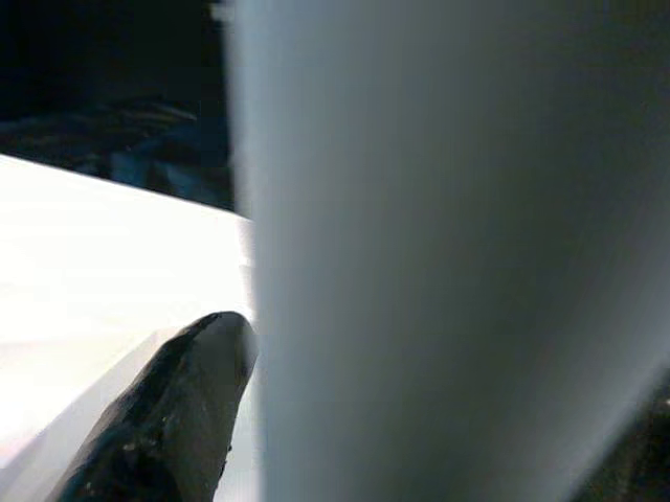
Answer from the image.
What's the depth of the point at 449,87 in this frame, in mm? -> 81 millimetres.
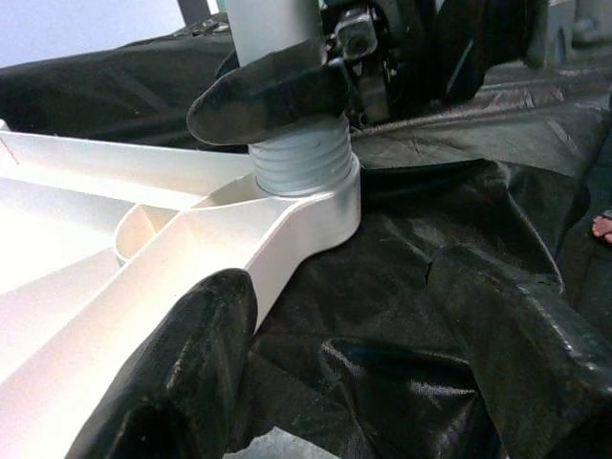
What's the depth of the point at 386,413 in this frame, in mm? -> 127 millimetres.
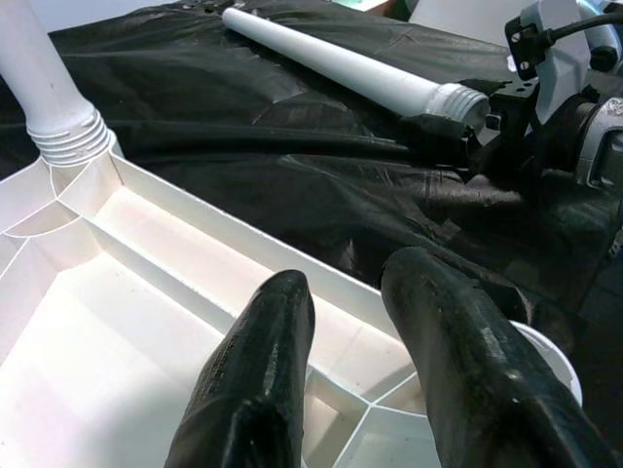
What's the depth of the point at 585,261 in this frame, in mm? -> 260 millimetres.
